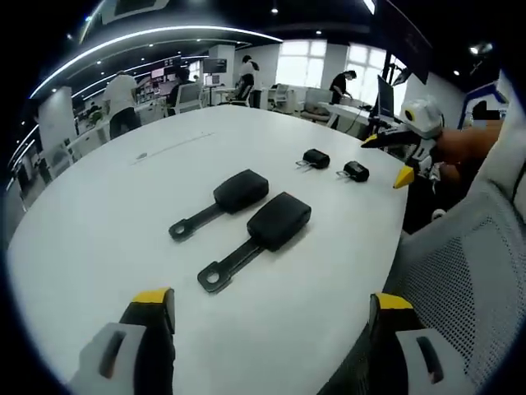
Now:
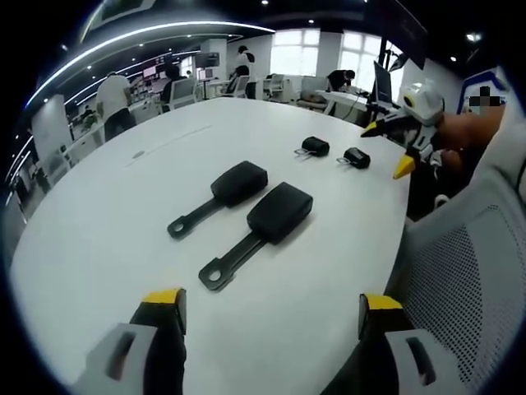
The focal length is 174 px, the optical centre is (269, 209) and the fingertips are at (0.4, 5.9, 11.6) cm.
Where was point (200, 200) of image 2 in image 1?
[203, 205]
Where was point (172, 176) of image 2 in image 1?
[175, 180]
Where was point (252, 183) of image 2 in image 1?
[254, 191]
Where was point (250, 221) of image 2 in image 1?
[250, 228]
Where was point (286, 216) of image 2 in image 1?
[285, 224]
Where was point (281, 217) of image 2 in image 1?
[280, 225]
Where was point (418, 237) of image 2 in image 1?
[413, 249]
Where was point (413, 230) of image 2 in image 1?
[408, 243]
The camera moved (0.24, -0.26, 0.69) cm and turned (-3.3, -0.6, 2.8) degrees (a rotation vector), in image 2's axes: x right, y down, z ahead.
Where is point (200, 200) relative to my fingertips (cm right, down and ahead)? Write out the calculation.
Match in image 1: (203, 205)
Lens distortion: small
With the camera's turn undone = (203, 205) rotated by (3.3, 0.6, -2.8) degrees = (205, 198)
Disparity in x = 205 − 200 = 5 px, too small to triangulate
Depth ≈ 23.0 cm
Right of the camera ≈ -9.6 cm
Down from the camera ≈ -1.3 cm
From the fingertips = (right, down, depth) − fingertips = (-9.6, -1.3, 23.0) − (0.4, 5.9, 11.6) = (-10.0, -7.2, 11.4) cm
Between the fingers? no
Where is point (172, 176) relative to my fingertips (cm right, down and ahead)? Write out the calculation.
Match in image 1: (175, 180)
Lens distortion: too large to triangulate
Depth ≈ 26.5 cm
Right of the camera ≈ -17.0 cm
Down from the camera ≈ -5.8 cm
From the fingertips = (right, down, depth) − fingertips = (-17.0, -5.8, 26.5) − (0.4, 5.9, 11.6) = (-17.4, -11.7, 14.9) cm
Between the fingers? no
